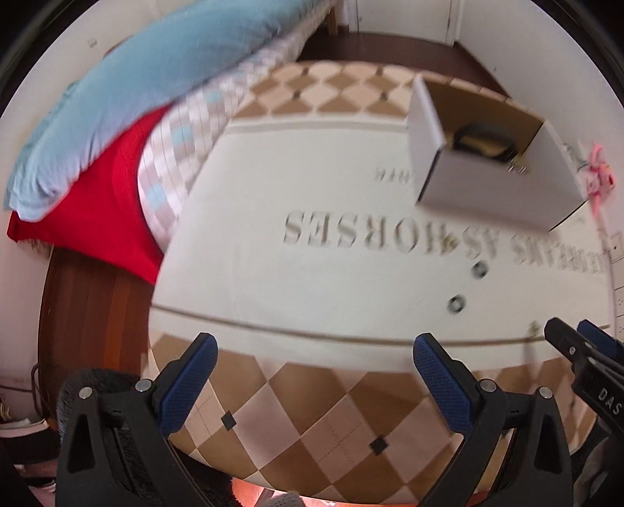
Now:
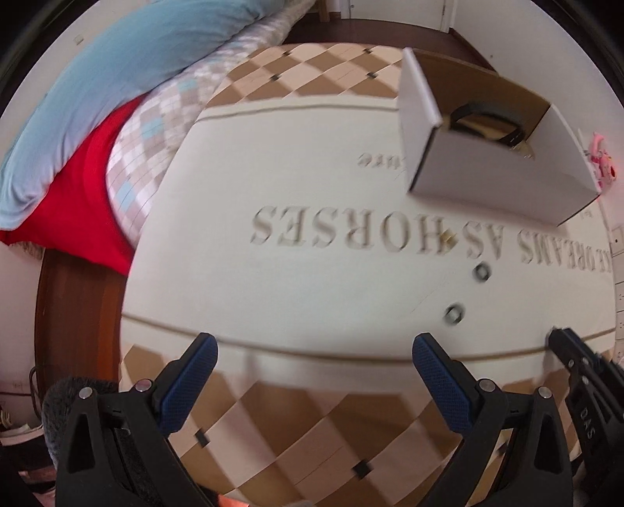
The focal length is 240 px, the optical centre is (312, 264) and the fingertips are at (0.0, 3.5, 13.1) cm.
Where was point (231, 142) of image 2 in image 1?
[259, 154]
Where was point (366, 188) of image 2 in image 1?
[381, 197]
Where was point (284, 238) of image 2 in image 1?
[312, 239]
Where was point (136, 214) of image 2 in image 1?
[166, 215]
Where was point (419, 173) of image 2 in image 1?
[426, 186]
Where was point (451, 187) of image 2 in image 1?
[453, 197]
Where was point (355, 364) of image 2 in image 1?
[373, 345]
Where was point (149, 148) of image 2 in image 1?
[179, 153]
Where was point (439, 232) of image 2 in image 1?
[443, 236]
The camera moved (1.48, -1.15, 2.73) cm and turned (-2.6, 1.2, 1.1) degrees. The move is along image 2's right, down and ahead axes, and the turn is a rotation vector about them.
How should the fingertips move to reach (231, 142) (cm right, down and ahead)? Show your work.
Same point in image 1: (259, 154)
Lens distortion: too large to triangulate
Depth by eye ≈ 20.5 cm
Right of the camera ≈ -8.1 cm
Down from the camera ≈ -12.0 cm
From the fingertips = (right, down, depth) - fingertips = (-8.1, -12.0, 20.5) - (0.0, 3.5, 13.1) = (-8.1, -15.5, 7.4) cm
Between the fingers? no
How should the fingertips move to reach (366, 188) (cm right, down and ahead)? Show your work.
Same point in image 1: (381, 197)
Lens distortion: small
Corrected for the turn = (381, 197) rotated by (2.6, -1.2, -1.1) degrees = (375, 184)
Parallax in x = 375 - 366 = 9 px, too small to triangulate
Depth by eye ≈ 17.3 cm
Right of the camera ≈ 4.1 cm
Down from the camera ≈ -5.8 cm
From the fingertips = (right, down, depth) - fingertips = (4.1, -5.8, 17.3) - (0.0, 3.5, 13.1) = (4.1, -9.3, 4.2) cm
Between the fingers? no
